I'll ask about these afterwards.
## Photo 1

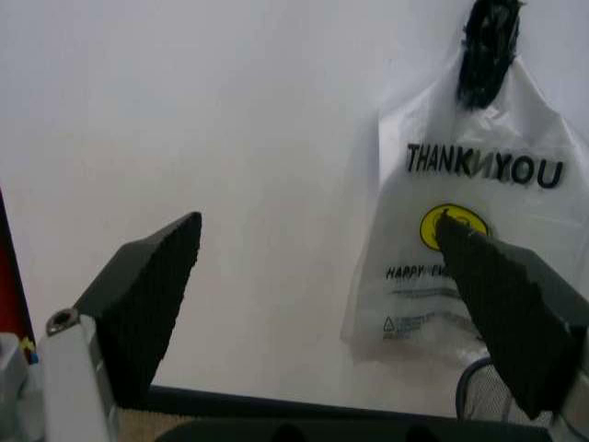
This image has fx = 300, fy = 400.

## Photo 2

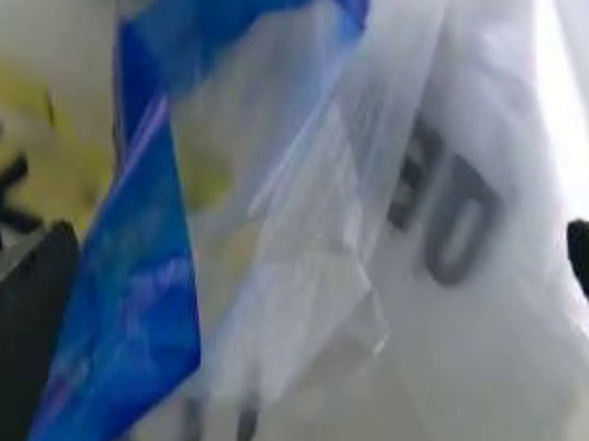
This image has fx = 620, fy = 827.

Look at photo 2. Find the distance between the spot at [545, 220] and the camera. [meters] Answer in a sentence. That's 0.188 m.
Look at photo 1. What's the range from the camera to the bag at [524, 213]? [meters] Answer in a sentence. I'd estimate 0.431 m.
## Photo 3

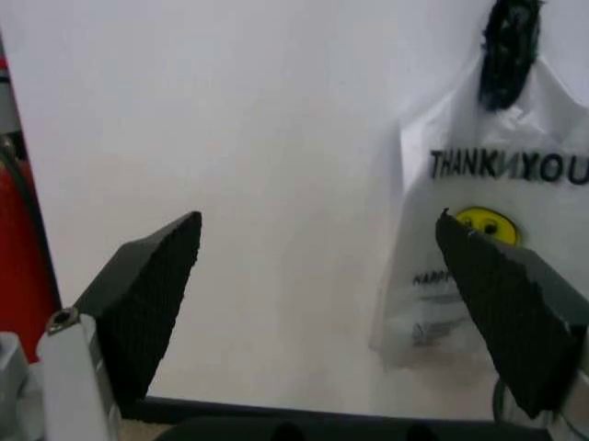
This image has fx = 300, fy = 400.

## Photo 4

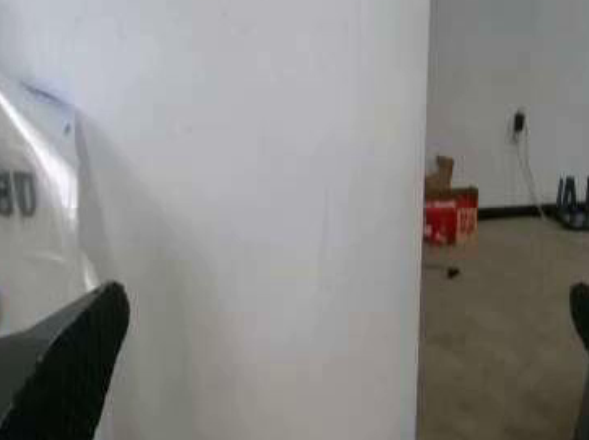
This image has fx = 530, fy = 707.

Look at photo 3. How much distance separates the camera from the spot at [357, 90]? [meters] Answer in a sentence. I'd say 0.459 m.
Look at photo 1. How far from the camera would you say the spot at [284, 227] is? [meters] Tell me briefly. 0.515 m from the camera.
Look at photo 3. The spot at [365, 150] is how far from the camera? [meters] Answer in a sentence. It's roughly 0.480 m from the lens.
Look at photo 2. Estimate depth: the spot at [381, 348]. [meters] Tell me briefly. Depth: 0.226 m.
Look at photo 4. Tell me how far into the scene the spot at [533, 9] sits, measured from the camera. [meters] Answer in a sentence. It's roughly 2.796 m from the lens.
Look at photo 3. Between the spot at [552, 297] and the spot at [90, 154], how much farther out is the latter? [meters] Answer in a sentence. It's 0.442 m deeper.
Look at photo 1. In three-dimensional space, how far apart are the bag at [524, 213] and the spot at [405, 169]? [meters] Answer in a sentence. It comes to 0.193 m.
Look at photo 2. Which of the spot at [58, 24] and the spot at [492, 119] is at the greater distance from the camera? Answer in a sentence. It's the spot at [58, 24].
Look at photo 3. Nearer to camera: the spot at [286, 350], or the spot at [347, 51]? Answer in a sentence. The nearer one is the spot at [347, 51].
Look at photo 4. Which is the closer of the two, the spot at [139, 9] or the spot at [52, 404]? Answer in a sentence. Pretty sure it's the spot at [52, 404].
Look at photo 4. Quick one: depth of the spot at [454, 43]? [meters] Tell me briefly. Depth: 2.758 m.
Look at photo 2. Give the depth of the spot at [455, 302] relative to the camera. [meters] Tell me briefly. Close to 0.205 m.
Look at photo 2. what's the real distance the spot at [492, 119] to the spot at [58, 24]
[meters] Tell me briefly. Close to 0.194 m.
